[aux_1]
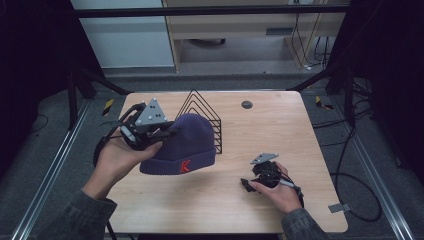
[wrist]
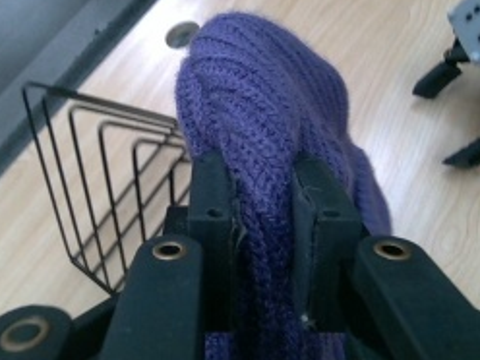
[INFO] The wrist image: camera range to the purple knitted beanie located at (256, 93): 10.6 centimetres.
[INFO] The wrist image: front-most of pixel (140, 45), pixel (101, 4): Pixel (140, 45).
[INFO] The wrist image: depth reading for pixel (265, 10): 53.3 centimetres.
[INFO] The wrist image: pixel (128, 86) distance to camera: 52.8 centimetres.
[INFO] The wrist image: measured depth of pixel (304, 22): 50.7 centimetres.
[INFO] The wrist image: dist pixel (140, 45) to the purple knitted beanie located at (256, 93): 50.3 centimetres.
